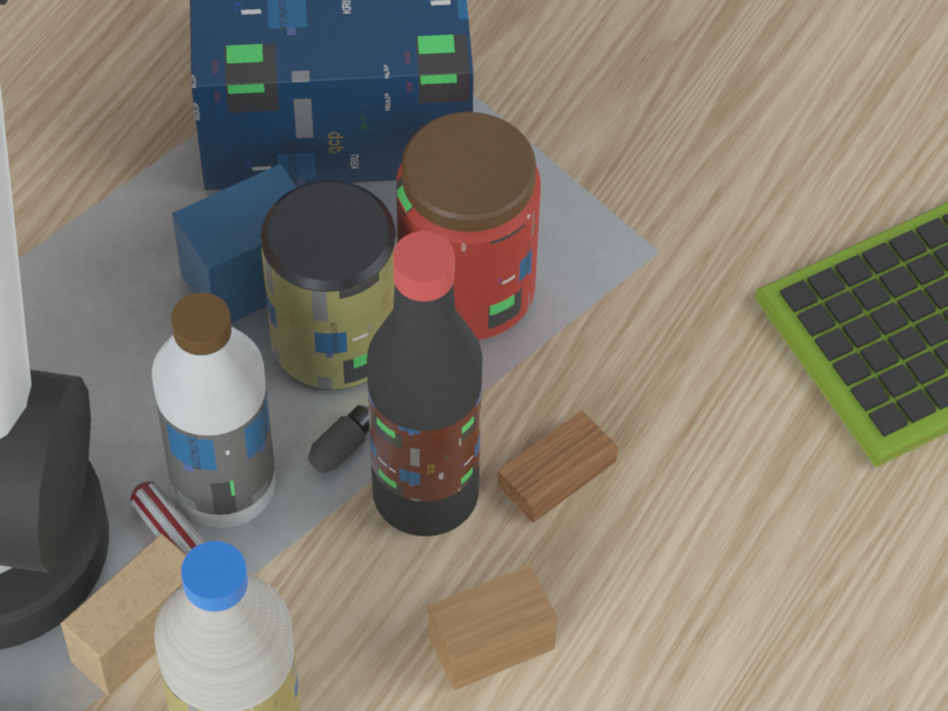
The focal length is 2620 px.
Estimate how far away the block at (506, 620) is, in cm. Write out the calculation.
Physical size ~ 6.7 cm
Edges: (435, 650), (550, 602)
Size in pixels = sqrt((550 - 435)**2 + (650 - 602)**2) = 125 px
Depth = focal length * physical size / size in pixels = 2620 * 6.7 / 125 = 140.4 cm
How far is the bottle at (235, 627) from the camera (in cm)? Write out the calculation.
Physical size ~ 6.5 cm
Edges: (155, 636), (291, 622)
Size in pixels = sqrt((291 - 155)**2 + (636 - 622)**2) = 137 px
Depth = focal length * physical size / size in pixels = 2620 * 6.5 / 137 = 124.3 cm
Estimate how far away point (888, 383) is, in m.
1.493
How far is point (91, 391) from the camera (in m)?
1.504
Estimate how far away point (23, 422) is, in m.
1.324
